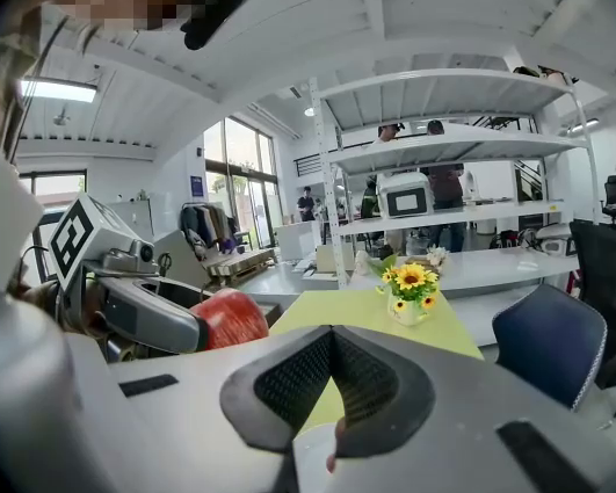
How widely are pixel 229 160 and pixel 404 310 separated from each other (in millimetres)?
5629

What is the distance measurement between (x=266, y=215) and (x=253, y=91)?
4708mm

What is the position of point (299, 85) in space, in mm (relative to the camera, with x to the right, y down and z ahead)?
(-374, -4706, 4071)

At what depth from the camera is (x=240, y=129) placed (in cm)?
504.1

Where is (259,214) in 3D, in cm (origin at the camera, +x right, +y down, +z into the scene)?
(-166.5, -109.4, 588.7)

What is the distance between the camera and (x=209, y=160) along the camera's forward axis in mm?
4011

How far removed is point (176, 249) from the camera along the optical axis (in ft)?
8.231

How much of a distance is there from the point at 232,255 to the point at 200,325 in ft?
12.963

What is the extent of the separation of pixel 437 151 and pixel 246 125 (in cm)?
628.9

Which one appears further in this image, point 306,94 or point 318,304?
point 306,94

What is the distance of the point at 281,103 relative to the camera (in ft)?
16.166

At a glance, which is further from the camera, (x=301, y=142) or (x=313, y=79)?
(x=301, y=142)

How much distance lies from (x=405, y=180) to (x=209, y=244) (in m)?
3.526

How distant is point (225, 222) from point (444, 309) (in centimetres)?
405.2

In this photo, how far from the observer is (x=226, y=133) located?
14.850 feet

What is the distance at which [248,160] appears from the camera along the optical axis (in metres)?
5.433

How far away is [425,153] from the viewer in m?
0.949

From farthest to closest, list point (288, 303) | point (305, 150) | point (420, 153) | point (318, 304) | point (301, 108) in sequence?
point (305, 150) → point (301, 108) → point (288, 303) → point (420, 153) → point (318, 304)

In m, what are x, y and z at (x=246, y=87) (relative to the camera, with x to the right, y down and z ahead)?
(-0.782, -1.854, 1.615)

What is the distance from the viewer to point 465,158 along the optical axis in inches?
37.33

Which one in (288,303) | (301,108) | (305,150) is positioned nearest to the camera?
(288,303)

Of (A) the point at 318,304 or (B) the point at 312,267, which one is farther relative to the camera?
(B) the point at 312,267

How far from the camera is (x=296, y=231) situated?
3.626 metres
